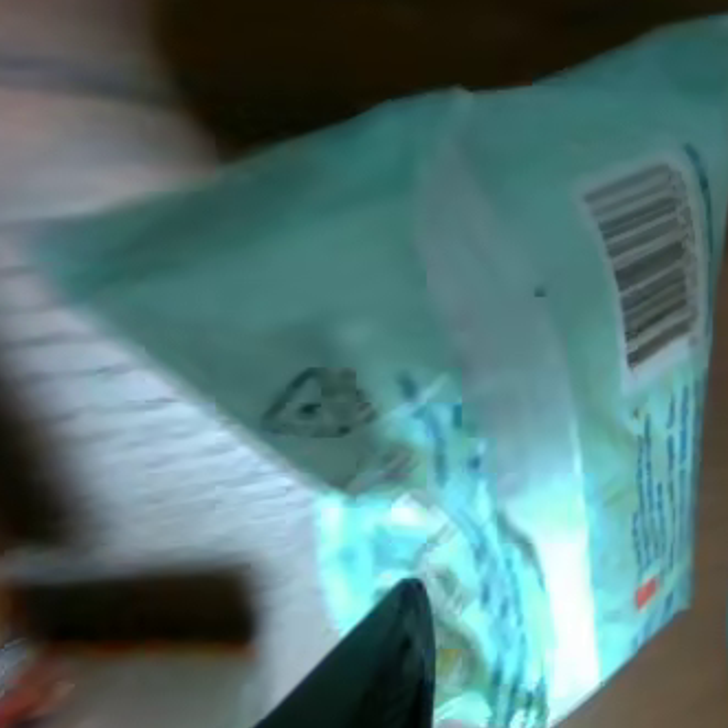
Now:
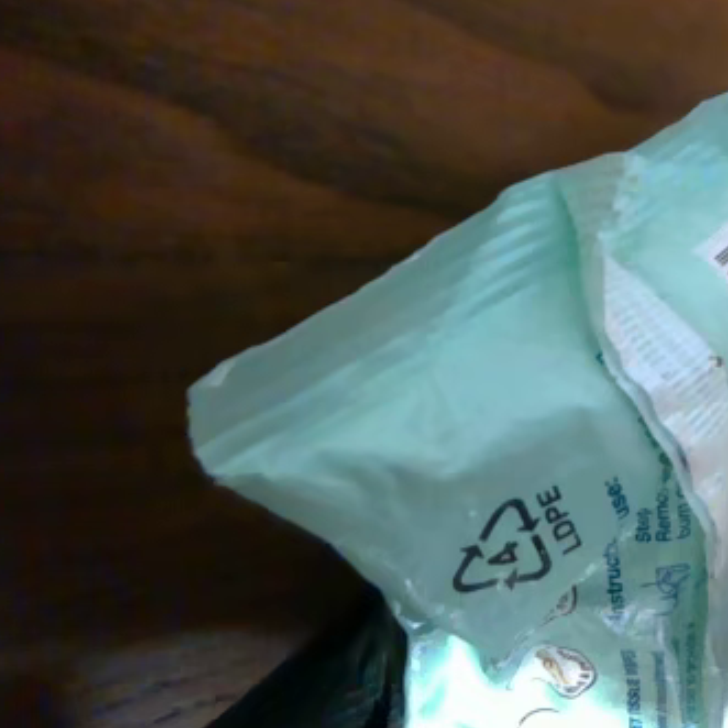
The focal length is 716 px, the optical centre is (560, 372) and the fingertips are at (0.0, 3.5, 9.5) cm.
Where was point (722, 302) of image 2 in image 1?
[569, 237]
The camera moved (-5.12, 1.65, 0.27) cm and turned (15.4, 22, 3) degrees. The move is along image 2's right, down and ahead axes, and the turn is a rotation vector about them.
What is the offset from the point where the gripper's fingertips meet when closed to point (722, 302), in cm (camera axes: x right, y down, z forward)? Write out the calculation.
In image 1: (569, 237)
Lens distortion: small
With the camera's turn undone = (569, 237) rotated by (-15.4, -22, -3) degrees = (279, 438)
Disparity in x = 279 − 722 = -443 px
Pixels from centre = 279 − 560 = -281 px
Depth = (focal length × move right − pixels from centre × move ahead) / disparity = (716 × (-5.12) − (-281) × 0.27) / (-443) = (-3665.92 − (-75.87)) / (-443) = -3590.05 / (-443) = 8.1 cm
Right of the camera = (x − centre x) × depth / focal length = (722 − 560) × 8.1 / 716 = 1.8 cm
Down from the camera = (y − centre y) × depth / focal length = (302 − 372) × 8.1 / 716 = -0.8 cm
Offset = (right, down, depth) − fingertips = (1.8, -0.8, 8.1) − (0.0, 3.5, 9.5) = (1.8, -4.3, -1.4) cm
Is that point where the fingertips would close? no
